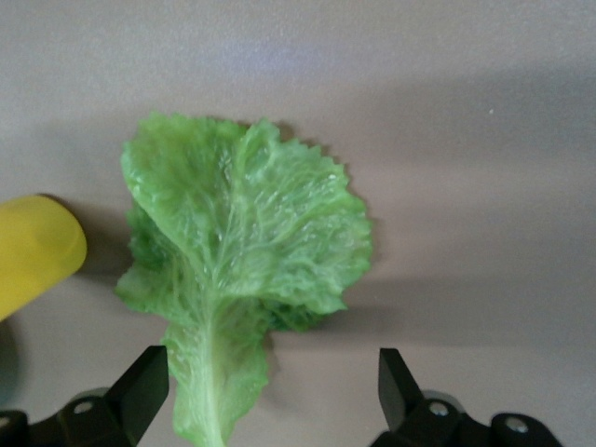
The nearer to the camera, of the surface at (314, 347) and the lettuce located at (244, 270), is the lettuce located at (244, 270).
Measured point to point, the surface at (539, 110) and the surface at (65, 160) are 0.21 metres apart.
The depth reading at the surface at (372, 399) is 0.20 metres.
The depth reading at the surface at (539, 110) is 0.13 metres.
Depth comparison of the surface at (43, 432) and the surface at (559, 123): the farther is the surface at (559, 123).
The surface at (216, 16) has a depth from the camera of 0.14 metres.
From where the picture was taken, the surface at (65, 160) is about 0.18 metres away.
